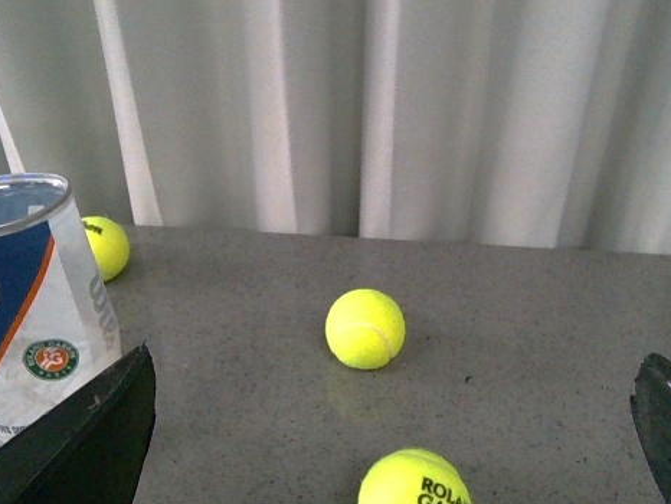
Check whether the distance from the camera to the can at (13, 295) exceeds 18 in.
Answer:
No.
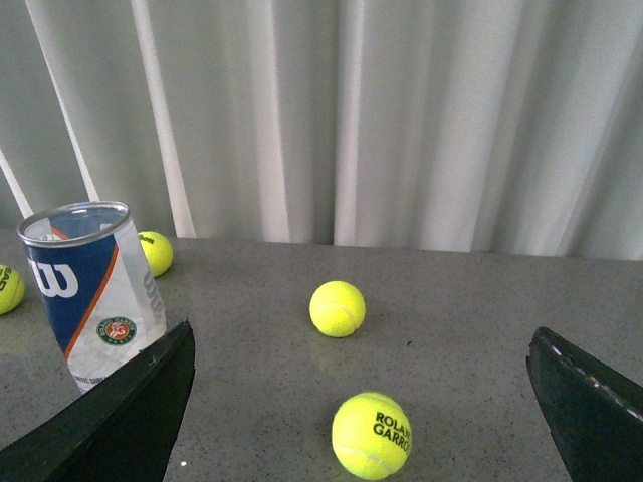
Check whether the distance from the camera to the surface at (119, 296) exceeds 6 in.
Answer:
Yes.
